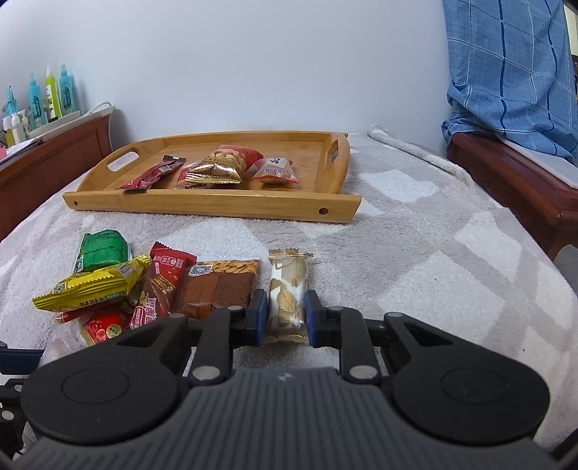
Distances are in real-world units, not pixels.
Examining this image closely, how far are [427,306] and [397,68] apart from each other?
61.2 centimetres

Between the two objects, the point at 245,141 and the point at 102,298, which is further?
the point at 245,141

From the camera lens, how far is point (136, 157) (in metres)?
0.42

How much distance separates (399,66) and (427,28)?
14.1 cm

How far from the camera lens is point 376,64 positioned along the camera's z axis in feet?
1.78

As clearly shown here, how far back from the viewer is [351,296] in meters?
0.18

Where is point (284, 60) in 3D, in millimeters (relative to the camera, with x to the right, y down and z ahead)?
(-5, -414, 569)

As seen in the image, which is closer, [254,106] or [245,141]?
[245,141]

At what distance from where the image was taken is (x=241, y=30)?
0.53 metres

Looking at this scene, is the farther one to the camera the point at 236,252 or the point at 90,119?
the point at 90,119

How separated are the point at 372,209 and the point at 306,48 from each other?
1.656 feet

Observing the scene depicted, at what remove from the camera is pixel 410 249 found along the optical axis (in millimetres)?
212

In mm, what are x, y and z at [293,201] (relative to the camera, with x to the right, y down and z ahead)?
(6, -25, 231)

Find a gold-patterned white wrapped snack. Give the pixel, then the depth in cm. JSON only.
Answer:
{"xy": [289, 293], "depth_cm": 14.5}

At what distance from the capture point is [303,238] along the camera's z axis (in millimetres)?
225

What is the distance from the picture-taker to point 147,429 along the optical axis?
3.6 centimetres

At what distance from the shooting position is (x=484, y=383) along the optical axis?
43 millimetres

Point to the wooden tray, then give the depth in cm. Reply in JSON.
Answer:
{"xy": [216, 205], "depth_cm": 24.7}

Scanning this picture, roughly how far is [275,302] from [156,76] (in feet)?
2.46
